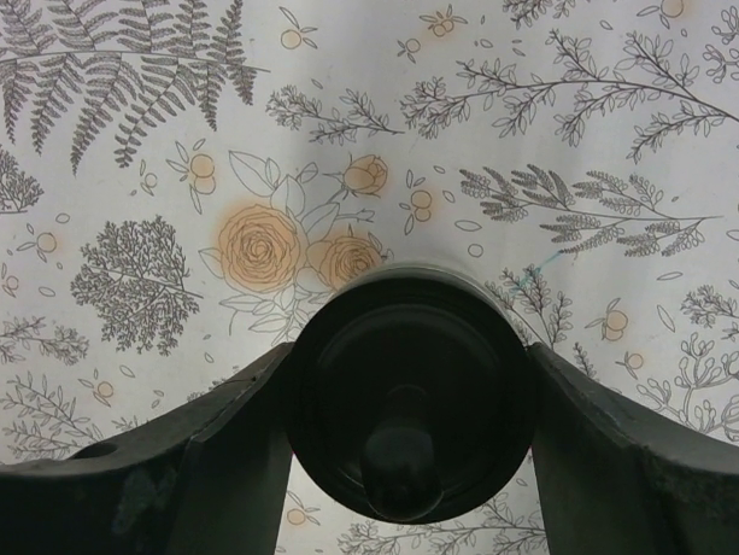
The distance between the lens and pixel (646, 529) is 63 millimetres.
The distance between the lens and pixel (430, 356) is 120 millimetres.
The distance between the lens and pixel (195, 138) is 236 millimetres.
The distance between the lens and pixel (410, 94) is 222 millimetres.
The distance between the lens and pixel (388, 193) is 228 millimetres.
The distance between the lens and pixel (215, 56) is 231 millimetres.
